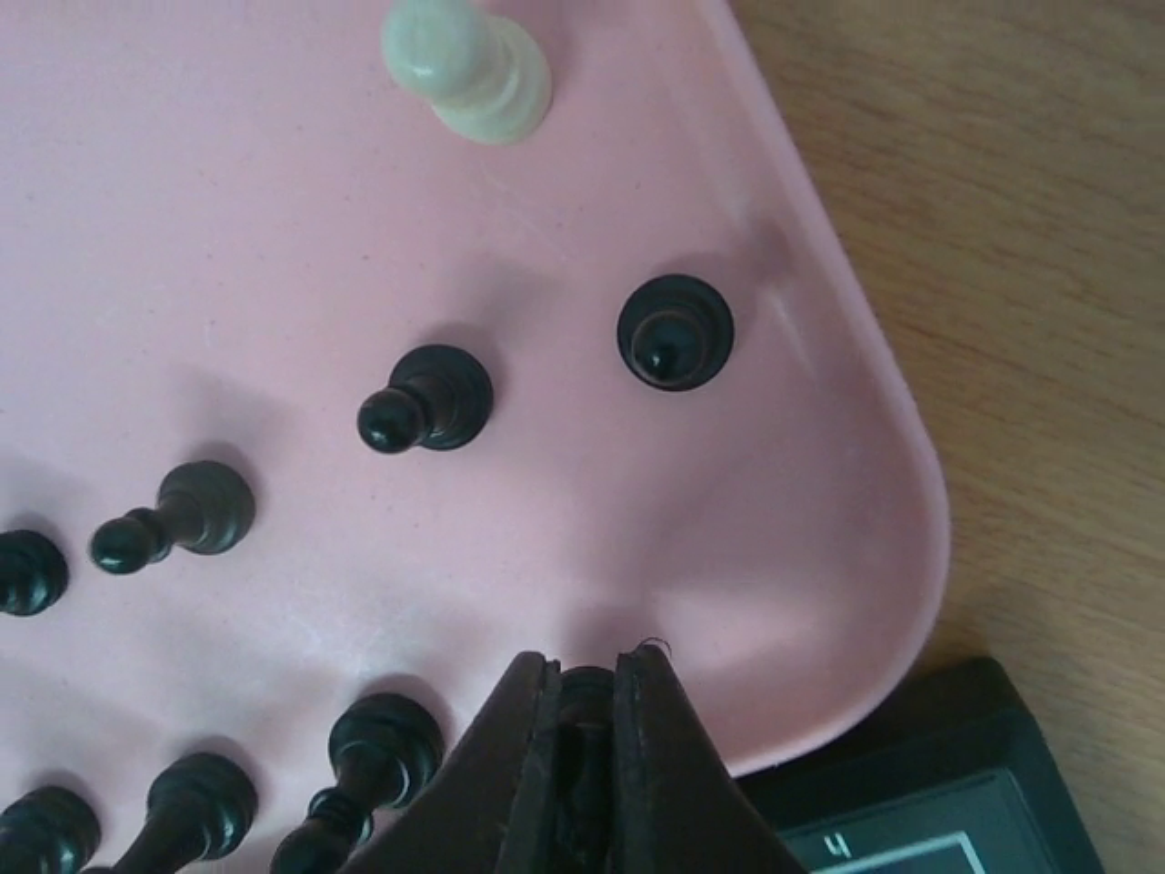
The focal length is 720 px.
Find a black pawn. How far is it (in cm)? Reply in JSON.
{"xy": [204, 514], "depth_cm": 11.1}
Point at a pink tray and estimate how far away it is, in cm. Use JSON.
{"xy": [241, 223], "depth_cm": 10.8}
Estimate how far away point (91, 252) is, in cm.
11.3
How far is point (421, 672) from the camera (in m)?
0.120
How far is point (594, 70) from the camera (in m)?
0.094
